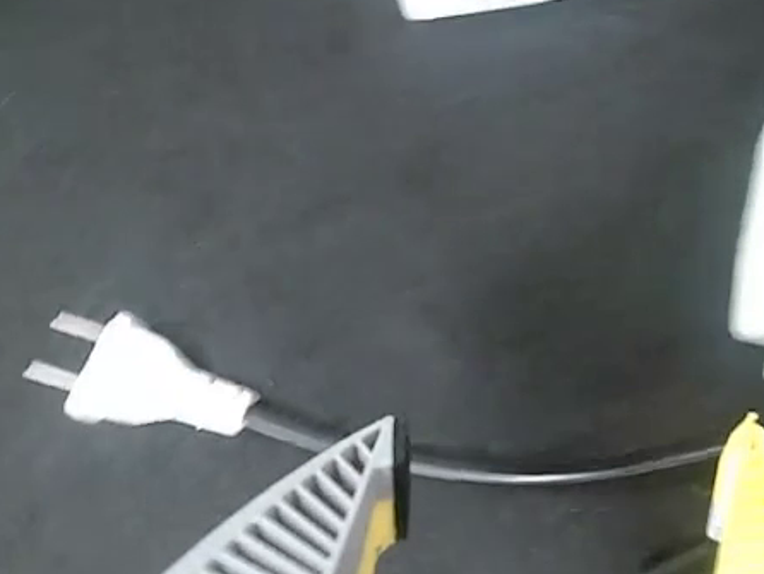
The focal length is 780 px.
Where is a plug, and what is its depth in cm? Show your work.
Pixel: (136, 381)
Opposite edges: (117, 422), (168, 341)
Span in pixels = sqrt((168 - 117)**2 + (422 - 341)**2) = 96 px
Real span ~ 2.3 cm
Depth = focal length * real span / span in pixels = 780 * 2.3 / 96 = 18.7 cm
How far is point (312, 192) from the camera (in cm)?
19.1
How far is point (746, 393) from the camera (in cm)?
16.6
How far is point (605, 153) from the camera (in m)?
0.180
